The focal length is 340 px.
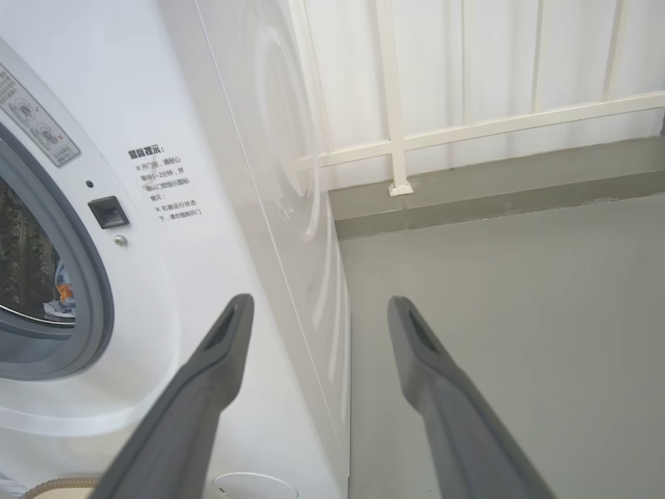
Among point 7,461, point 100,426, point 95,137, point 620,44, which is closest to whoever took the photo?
point 95,137

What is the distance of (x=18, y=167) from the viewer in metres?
0.202

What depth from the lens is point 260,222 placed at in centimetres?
24.2

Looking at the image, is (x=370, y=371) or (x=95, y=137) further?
(x=370, y=371)

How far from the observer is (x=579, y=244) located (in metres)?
0.774

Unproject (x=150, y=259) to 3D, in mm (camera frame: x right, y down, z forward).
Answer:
(-130, 7, 235)

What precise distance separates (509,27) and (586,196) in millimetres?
464

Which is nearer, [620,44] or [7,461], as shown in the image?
[7,461]

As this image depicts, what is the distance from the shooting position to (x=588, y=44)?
0.817 meters

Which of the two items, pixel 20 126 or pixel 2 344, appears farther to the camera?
pixel 2 344

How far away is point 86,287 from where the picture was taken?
9.95 inches

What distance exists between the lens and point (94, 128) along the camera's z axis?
0.174 meters

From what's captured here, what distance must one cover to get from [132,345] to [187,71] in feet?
0.770

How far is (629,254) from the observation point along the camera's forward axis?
2.336 feet

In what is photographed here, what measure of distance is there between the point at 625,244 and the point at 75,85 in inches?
37.57

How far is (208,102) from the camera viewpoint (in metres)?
0.185

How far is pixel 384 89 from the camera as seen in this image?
2.870 feet

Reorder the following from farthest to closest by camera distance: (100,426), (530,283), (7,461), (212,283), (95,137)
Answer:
1. (530,283)
2. (7,461)
3. (100,426)
4. (212,283)
5. (95,137)

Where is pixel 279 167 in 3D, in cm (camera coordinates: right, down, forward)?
(-4.7, -7.4, 30.5)

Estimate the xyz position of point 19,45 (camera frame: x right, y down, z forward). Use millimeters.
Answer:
(-157, -103, 154)

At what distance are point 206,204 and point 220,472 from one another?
0.303 m

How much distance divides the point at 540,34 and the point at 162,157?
964 mm

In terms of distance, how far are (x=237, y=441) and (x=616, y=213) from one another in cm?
98.2
